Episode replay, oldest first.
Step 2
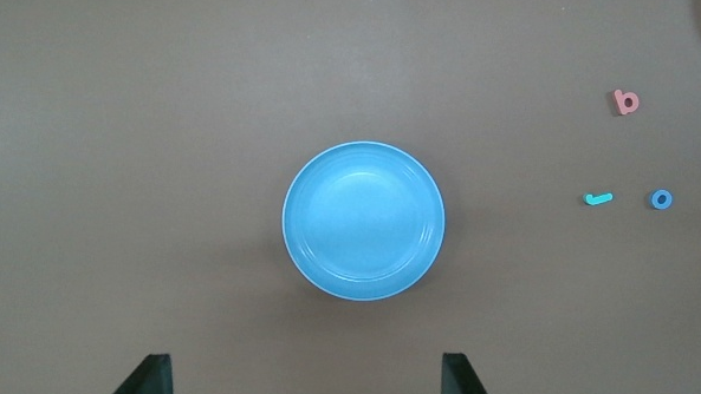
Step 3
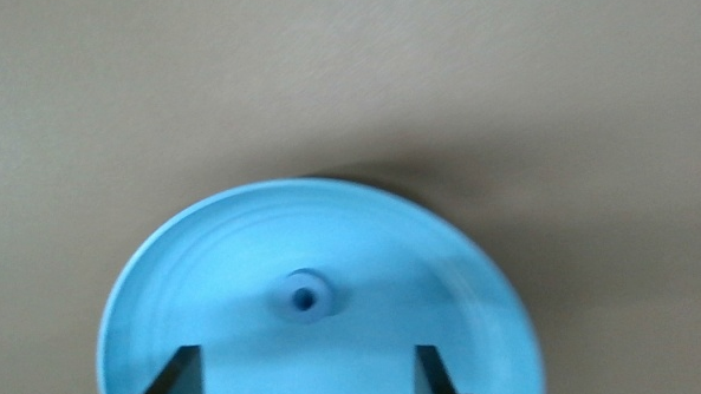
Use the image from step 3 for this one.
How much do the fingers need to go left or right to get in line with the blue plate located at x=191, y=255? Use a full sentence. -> The sideways correction needed to align the end effector with the blue plate located at x=191, y=255 is 5.6 cm left.
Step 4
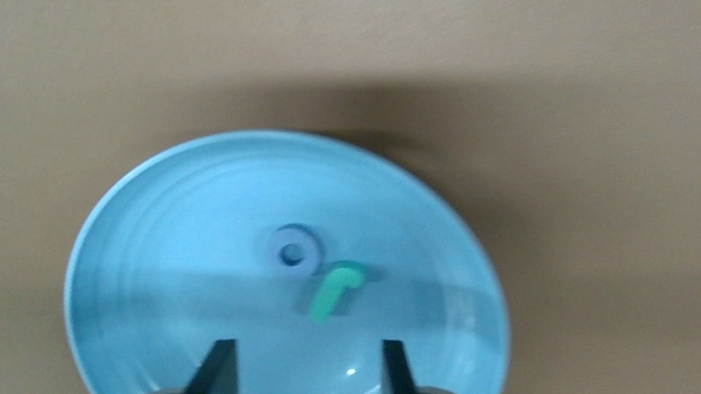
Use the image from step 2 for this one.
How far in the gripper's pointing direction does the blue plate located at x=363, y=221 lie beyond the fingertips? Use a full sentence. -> The approach depth from the fingertips to the blue plate located at x=363, y=221 is about 41.0 cm.
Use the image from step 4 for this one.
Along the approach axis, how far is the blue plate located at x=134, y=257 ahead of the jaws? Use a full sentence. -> The blue plate located at x=134, y=257 lies ahead of the gripper tips, along the gripper axis, by 4.7 cm.
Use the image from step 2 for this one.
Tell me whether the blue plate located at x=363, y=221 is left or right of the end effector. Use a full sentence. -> Compared with the jaws, the blue plate located at x=363, y=221 is off to the right.
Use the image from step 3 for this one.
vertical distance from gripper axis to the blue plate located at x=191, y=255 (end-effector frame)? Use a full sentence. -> In the wrist camera image, the vertical offset of the blue plate located at x=191, y=255 from the gripper's pointing line is 2.9 cm up.
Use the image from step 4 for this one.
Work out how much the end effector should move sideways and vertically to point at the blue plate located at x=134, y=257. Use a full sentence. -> In the plane perpendicular to the gripper's axis, the tool must move to align with the blue plate located at x=134, y=257 by 8.3 cm left and 2.7 cm up.
